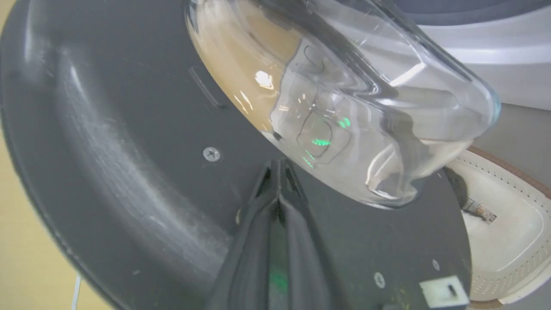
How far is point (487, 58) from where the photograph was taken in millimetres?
298

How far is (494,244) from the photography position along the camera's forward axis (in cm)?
40.9

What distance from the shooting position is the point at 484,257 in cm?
41.5

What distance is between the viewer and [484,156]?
0.356 metres

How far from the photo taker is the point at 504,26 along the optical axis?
0.242 meters

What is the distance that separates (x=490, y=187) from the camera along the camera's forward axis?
0.432 metres

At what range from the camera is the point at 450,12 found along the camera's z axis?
26.6 cm

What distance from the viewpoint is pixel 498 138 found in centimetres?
43.0

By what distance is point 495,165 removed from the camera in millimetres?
349
